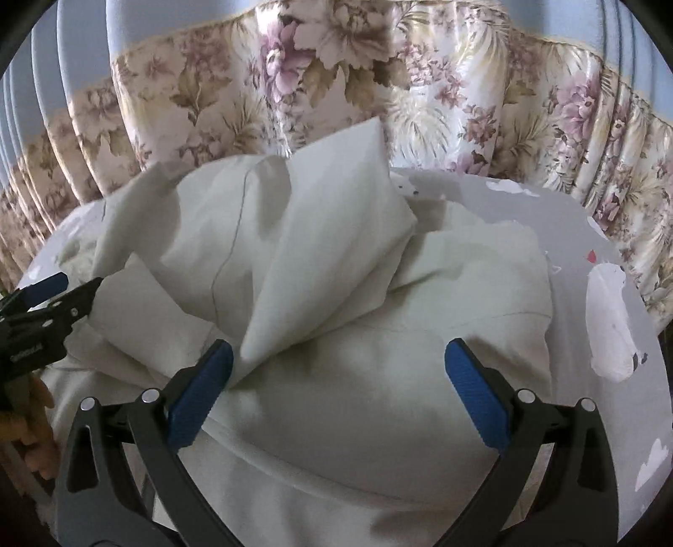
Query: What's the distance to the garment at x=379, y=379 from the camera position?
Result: 12.5 centimeters
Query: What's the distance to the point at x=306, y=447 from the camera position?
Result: 10.2 centimeters
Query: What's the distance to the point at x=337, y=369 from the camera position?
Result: 12.9 centimeters
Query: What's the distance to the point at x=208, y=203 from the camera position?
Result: 18.4 centimeters
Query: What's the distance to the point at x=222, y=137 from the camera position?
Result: 38.3 centimeters
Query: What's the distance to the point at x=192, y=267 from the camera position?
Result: 15.8 centimeters
